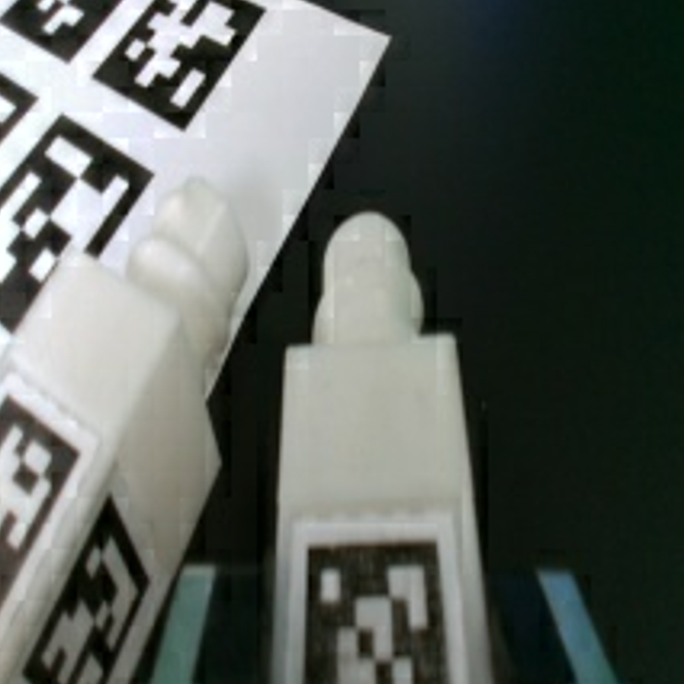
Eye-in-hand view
(1) Depth estimate for the spot at (x=608, y=473), please.
A: 11 centimeters
B: 5 centimeters
C: 22 centimeters
Solution: A
(2) Depth estimate for the spot at (x=608, y=297), please.
A: 13 centimeters
B: 22 centimeters
C: 36 centimeters
Solution: A
(3) Depth estimate for the spot at (x=36, y=627), please.
A: 8 centimeters
B: 2 centimeters
C: 5 centimeters
D: 3 centimeters
Solution: A
(4) Depth estimate for the spot at (x=675, y=647), please.
A: 20 centimeters
B: 91 centimeters
C: 43 centimeters
D: 10 centimeters
Solution: D
(5) Depth estimate for the spot at (x=586, y=521), please.
A: 11 centimeters
B: 16 centimeters
Solution: A
